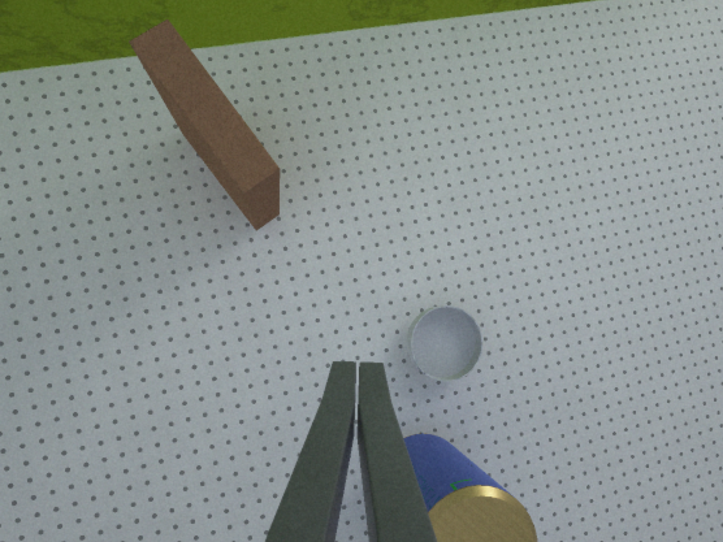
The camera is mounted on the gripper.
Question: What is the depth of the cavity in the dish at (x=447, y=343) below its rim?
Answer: About 11 millimeters.

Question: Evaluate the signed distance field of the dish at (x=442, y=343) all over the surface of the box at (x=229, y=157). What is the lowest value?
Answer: About 133 millimeters.

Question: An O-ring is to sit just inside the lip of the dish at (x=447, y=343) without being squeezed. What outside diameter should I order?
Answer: About 56 millimeters.

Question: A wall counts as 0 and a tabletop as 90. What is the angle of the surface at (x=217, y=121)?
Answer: About 90°.

